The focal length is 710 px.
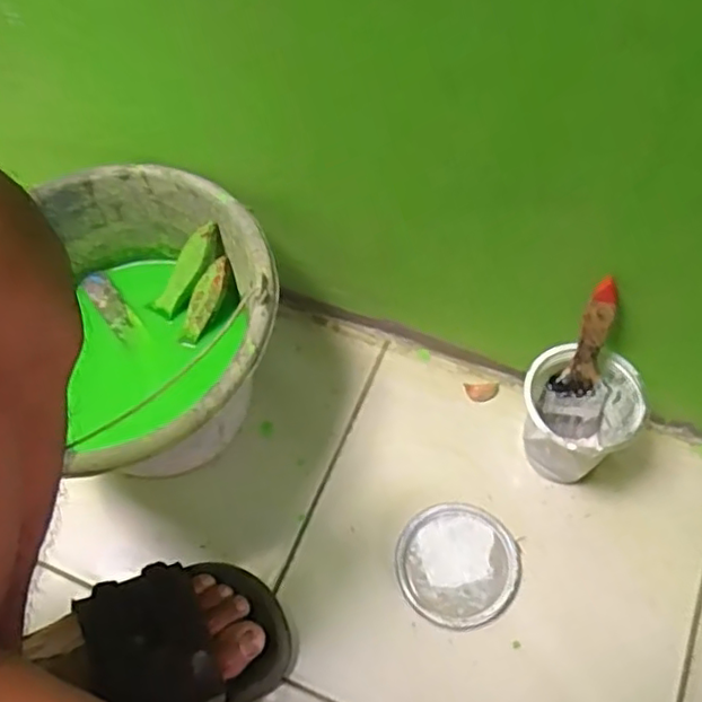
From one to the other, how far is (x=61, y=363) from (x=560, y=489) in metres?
0.448

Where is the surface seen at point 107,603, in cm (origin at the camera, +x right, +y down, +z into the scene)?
(-18.1, 18.8, 52.6)

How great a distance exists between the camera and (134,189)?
1.894 ft

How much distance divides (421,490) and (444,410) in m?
0.078

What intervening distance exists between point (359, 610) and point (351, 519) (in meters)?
0.071

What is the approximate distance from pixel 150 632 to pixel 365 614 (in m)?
0.163

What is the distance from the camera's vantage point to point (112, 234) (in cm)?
61.0

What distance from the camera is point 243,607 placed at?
541mm

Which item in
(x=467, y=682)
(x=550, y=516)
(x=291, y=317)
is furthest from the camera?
(x=291, y=317)

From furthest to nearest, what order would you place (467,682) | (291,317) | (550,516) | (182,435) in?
(291,317)
(550,516)
(467,682)
(182,435)

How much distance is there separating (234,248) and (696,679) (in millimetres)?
477

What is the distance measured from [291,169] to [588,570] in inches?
15.47

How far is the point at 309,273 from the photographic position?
64.8 cm

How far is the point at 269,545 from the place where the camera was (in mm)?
586

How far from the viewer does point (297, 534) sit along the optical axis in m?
0.588

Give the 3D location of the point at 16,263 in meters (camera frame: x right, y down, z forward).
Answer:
(-0.107, -0.028, 0.226)

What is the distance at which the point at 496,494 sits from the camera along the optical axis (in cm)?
59.3

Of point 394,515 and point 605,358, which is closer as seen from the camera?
point 605,358

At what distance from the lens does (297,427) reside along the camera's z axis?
634 mm

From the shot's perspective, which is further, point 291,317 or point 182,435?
point 291,317

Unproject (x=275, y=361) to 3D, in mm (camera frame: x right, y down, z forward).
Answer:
(-72, 10, 676)

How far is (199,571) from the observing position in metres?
0.571
